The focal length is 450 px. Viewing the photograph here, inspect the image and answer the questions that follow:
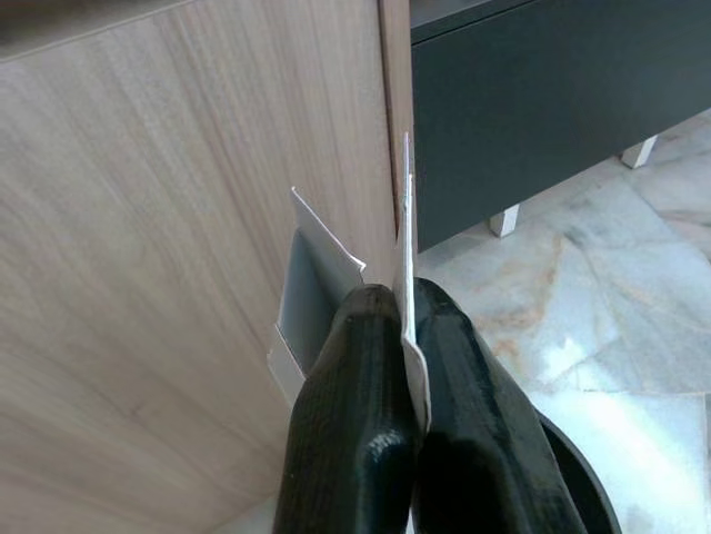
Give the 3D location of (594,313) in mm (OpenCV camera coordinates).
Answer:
(449, 84, 862)

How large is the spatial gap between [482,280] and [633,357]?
0.30 m

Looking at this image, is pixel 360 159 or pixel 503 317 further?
pixel 503 317

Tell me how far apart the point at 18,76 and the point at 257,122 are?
0.11m

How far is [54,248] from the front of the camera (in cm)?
23.9

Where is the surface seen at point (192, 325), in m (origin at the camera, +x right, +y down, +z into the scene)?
(-0.119, 0.040, 0.324)

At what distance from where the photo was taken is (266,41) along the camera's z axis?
0.23m

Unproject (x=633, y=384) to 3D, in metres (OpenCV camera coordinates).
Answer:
(0.468, 0.196, 0.771)

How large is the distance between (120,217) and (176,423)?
0.710 feet

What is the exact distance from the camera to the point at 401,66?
0.27 meters

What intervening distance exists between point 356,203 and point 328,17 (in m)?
0.13

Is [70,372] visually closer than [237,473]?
Yes

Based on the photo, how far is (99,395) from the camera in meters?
0.32

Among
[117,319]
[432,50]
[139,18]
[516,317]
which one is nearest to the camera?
[139,18]

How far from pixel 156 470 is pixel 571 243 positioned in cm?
88.9

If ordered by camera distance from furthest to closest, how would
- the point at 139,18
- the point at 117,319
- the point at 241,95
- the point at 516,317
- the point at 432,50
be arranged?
the point at 516,317
the point at 432,50
the point at 117,319
the point at 241,95
the point at 139,18

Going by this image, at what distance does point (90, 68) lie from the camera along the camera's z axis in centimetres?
19.6

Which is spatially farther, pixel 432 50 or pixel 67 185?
pixel 432 50

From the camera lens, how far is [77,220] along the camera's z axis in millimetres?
235

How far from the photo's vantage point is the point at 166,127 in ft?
0.75

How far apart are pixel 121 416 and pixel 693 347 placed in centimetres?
89.9

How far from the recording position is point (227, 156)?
0.25 metres

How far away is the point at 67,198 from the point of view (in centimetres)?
22.6
